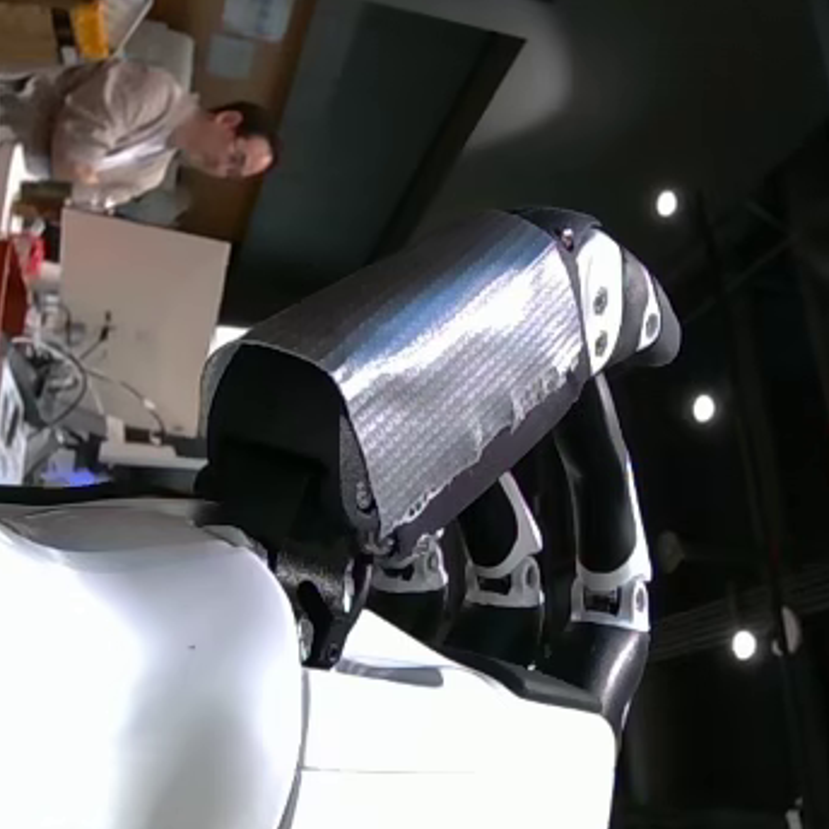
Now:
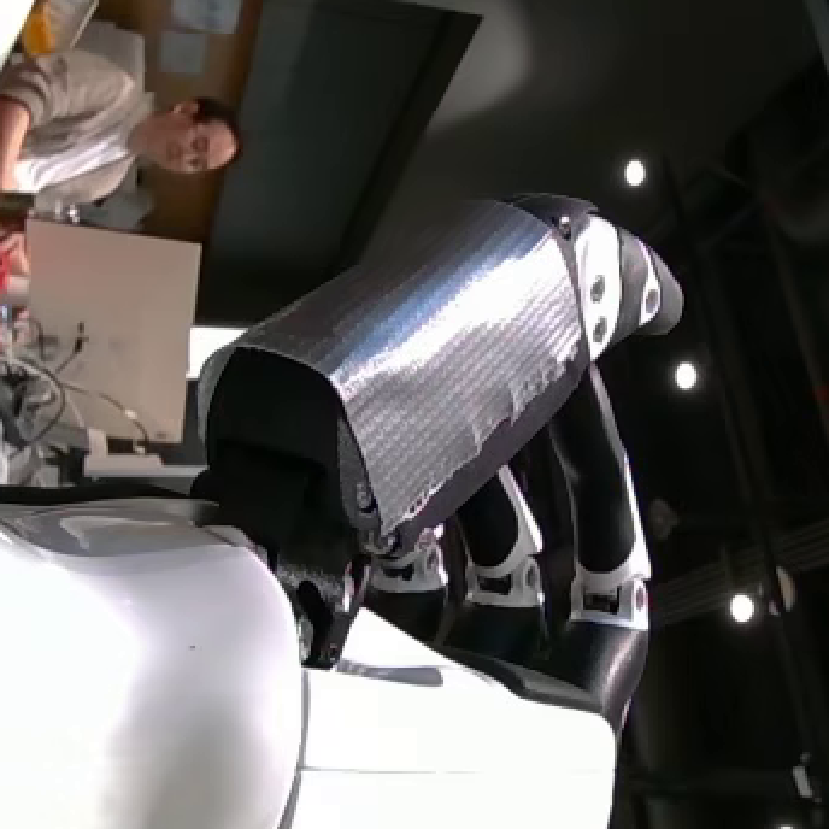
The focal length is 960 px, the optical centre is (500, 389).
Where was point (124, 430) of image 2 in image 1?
[141, 419]
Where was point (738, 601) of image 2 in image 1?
[741, 638]
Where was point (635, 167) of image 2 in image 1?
[667, 198]
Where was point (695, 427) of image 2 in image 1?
[710, 461]
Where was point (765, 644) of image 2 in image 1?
[766, 685]
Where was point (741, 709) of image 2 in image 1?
[738, 748]
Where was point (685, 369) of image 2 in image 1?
[703, 402]
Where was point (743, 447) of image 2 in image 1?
[758, 483]
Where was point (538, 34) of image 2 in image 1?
[580, 61]
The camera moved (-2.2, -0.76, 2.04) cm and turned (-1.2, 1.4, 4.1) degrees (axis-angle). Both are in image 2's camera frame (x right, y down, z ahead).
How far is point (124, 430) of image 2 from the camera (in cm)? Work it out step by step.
Match in image 1: (141, 419)
Lens distortion: small
Without the rotation = (141, 419) rotated by (1.2, -1.4, -4.1) degrees = (117, 426)
Shift in x = 117 − 124 = -7 px, too small to triangulate
Estimated depth ≈ 195.6 cm
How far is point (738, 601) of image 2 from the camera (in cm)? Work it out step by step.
Match in image 1: (741, 638)
Lens distortion: small
Without the rotation = (741, 638) rotated by (1.2, -1.4, -4.1) degrees = (731, 598)
Shift in x = 731 − 738 = -7 px, too small to triangulate
Estimated depth ≈ 432.3 cm
